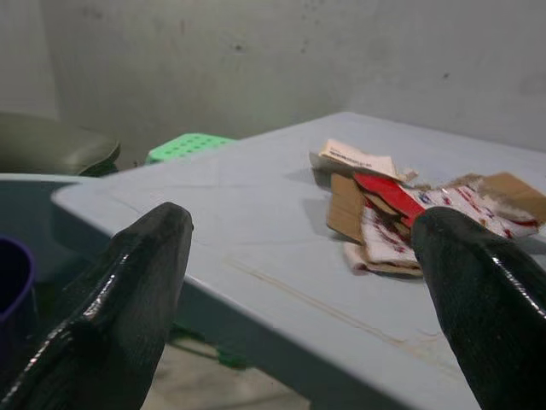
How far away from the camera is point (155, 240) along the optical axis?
7.6cm

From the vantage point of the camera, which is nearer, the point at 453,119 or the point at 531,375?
the point at 531,375

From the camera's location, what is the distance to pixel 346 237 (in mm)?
302

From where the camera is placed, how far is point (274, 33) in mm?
956

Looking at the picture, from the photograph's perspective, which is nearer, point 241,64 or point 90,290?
point 90,290

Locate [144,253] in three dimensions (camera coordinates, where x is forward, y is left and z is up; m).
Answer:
(0.071, 0.026, -0.011)

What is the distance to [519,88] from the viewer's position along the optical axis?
2.733 feet

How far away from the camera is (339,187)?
0.327 meters

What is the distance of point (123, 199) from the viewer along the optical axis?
1.039ft

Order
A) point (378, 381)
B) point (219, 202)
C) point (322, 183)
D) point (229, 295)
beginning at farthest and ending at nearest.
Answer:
point (322, 183), point (219, 202), point (229, 295), point (378, 381)

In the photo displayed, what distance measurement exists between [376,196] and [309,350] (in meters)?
0.183

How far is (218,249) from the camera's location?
26.3 centimetres

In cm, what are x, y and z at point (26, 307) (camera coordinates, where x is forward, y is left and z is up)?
(42.1, 29.8, -12.8)

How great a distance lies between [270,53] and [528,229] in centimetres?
83.2

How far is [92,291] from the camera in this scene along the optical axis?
0.197 feet

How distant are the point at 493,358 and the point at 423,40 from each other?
93.9 cm

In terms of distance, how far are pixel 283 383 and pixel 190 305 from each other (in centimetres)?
7.7

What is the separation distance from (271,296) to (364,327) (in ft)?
0.199

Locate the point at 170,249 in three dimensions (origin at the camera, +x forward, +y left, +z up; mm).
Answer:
(83, 24, -12)

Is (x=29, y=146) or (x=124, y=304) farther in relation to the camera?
(x=29, y=146)

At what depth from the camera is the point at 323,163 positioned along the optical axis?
0.417m

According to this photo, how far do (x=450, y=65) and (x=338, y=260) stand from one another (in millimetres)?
788

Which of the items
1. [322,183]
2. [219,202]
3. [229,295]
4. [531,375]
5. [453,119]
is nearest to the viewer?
[531,375]
